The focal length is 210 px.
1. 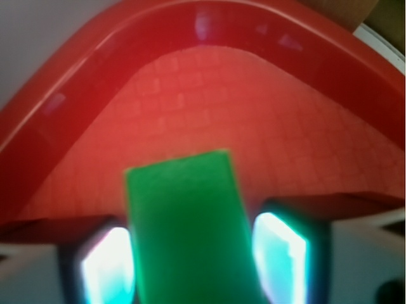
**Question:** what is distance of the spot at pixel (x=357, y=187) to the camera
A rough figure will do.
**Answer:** 66 mm

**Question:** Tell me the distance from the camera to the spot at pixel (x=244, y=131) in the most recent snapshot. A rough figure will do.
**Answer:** 69 mm

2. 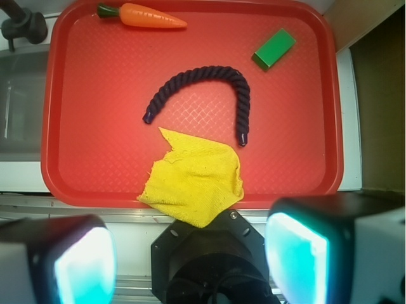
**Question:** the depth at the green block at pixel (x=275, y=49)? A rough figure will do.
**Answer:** 287 mm

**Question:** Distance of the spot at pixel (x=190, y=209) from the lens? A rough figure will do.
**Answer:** 247 mm

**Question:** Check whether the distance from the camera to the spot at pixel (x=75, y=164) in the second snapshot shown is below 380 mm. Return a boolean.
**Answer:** True

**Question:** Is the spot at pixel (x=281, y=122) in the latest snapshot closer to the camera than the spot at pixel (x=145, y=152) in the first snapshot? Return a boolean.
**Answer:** False

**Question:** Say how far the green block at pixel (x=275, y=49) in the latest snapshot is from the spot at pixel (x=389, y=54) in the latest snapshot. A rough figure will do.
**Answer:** 151 mm

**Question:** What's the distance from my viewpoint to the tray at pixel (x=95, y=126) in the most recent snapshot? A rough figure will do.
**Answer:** 283 mm

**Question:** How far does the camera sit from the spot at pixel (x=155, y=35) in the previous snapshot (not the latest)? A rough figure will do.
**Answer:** 71 mm

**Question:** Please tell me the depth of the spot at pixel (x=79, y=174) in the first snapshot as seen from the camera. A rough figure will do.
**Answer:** 64 mm

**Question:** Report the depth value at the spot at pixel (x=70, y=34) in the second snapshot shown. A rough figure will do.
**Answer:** 290 mm

